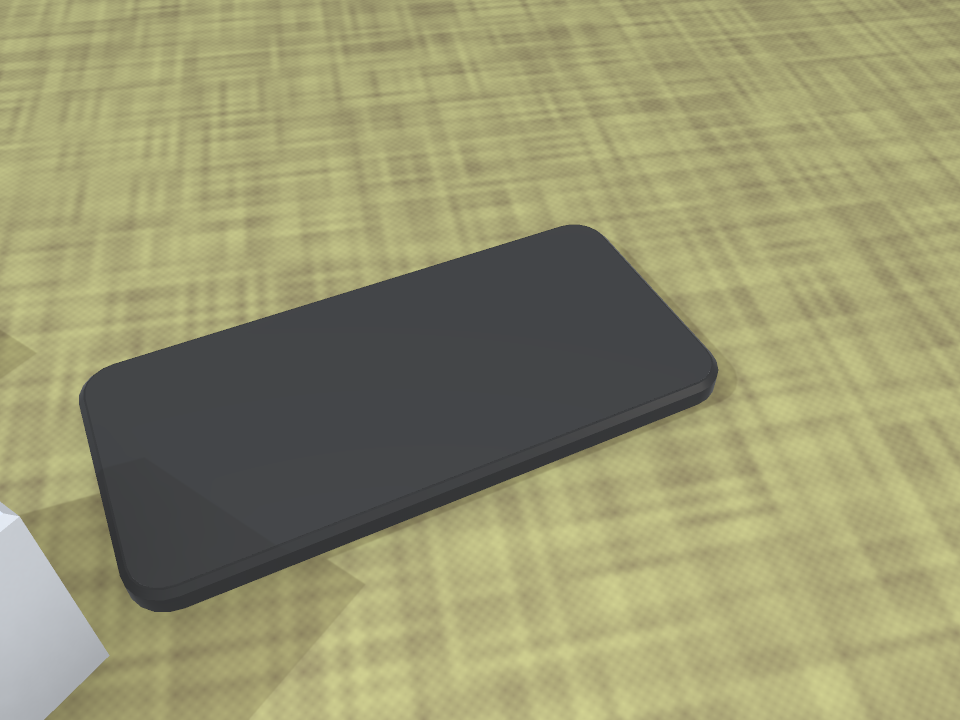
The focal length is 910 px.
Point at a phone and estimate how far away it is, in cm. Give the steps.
Pixel: (376, 409)
Edges: (103, 504), (651, 287)
Span in pixels = √((651 - 103)² + (504 - 287)²) = 589 px
Actual span ≈ 14.9 cm
Depth = focal length × actual span / span in pixels = 910 × 14.9 / 589 = 23.0 cm
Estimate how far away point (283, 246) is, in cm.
27.4
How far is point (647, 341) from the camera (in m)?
0.236
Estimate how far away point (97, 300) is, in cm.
25.7
